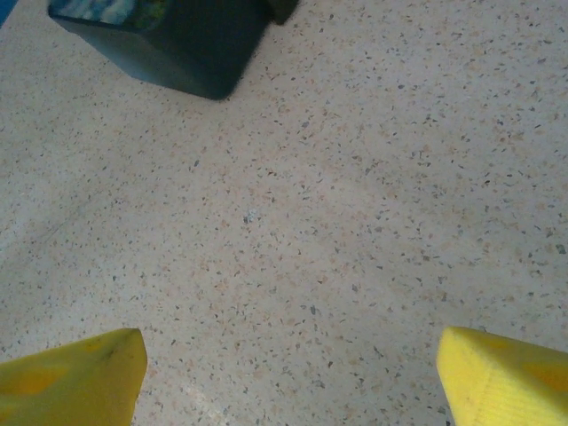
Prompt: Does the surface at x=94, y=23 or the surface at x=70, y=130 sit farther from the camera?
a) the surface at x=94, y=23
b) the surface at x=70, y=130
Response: b

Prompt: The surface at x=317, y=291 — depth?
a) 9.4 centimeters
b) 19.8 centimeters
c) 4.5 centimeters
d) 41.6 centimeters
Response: b

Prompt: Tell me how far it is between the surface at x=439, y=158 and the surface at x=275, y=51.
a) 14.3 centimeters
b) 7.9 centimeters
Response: a

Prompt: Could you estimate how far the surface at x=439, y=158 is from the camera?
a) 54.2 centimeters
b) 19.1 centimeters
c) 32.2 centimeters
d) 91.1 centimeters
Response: b

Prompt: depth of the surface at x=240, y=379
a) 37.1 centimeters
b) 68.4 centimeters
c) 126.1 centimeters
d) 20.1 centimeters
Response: d

